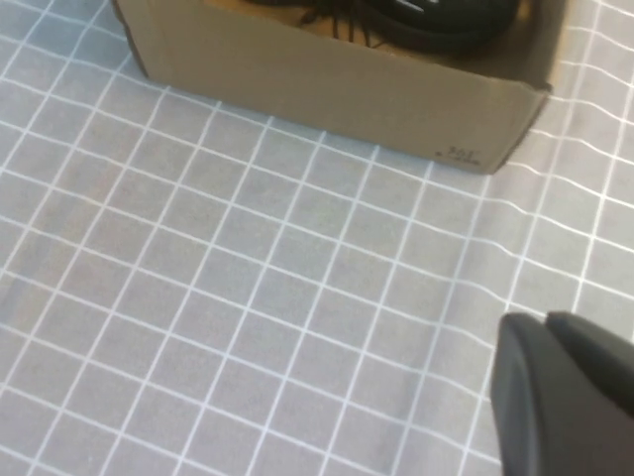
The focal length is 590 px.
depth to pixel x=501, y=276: 0.466 m
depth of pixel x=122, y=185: 0.497 m
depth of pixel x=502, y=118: 0.412 m
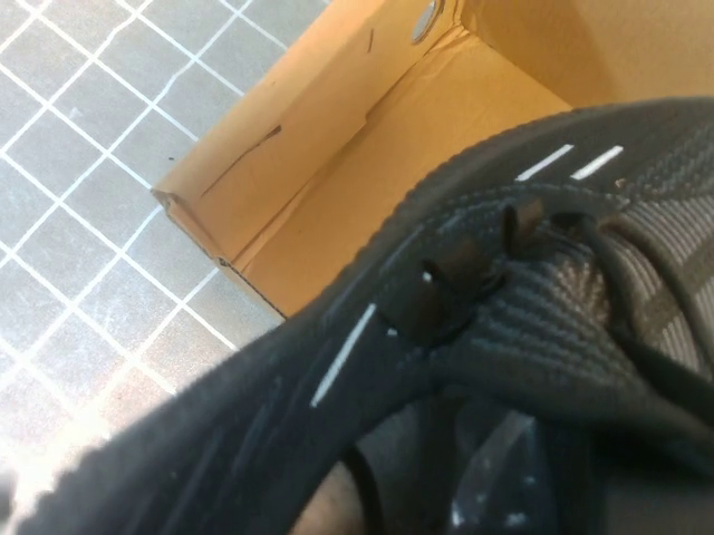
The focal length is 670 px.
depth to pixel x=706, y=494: 0.075 m
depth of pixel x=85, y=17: 0.410 m
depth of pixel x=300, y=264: 0.369 m
